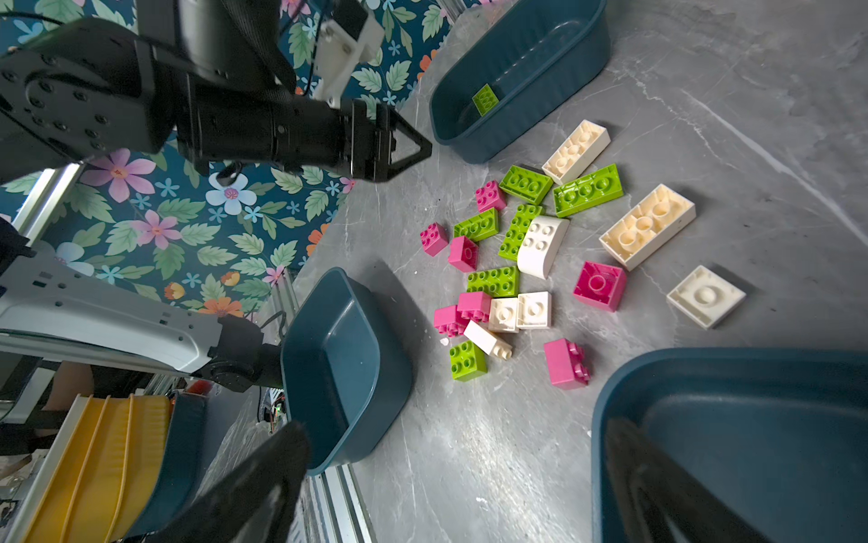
Determine which of the pink lego at [601, 283] and the lime brick at [592, 189] is closer to the gripper's fingertips and name it.

The pink lego.

which direction does the small white square at [703, 295] need to go to line up with the gripper, right or left as seen in the picture?

Left.

With respect to the picture, does the lime brick at [592, 189] head down or up to reach the small white square at [703, 295]?

Down.

